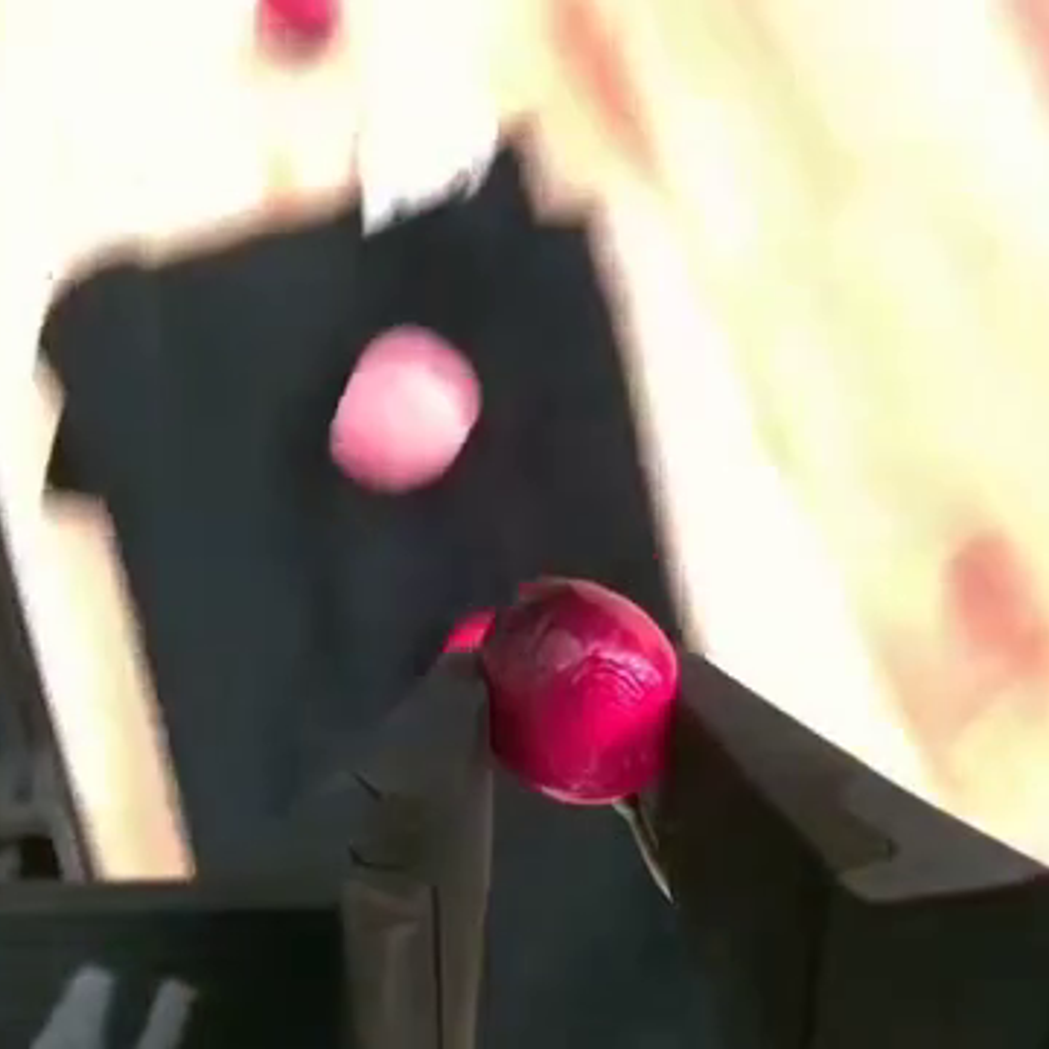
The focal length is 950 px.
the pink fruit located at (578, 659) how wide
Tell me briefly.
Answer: Edge to edge, the pink fruit located at (578, 659) spans 18 mm.
